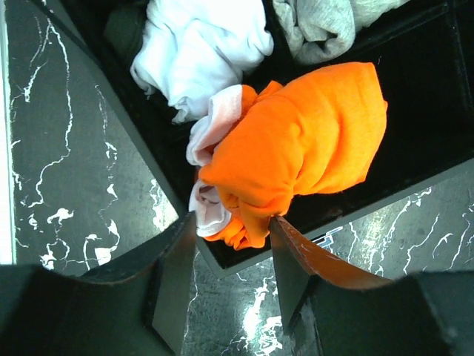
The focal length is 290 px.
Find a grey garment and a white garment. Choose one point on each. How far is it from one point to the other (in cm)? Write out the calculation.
Grey garment: pixel (321, 27), depth ≈ 13.6 cm
White garment: pixel (201, 44), depth ≈ 15.5 cm
Difference in the image plane ≈ 5.9 cm
Depth difference = 15.5 - 13.6 = 1.9 cm
Straight-line distance = √(difference in the image plane² + depth difference²) = √(5.9² + 1.9²) = 6.2 cm
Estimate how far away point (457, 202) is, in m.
0.247
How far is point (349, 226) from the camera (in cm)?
25.0
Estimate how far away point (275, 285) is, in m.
0.110
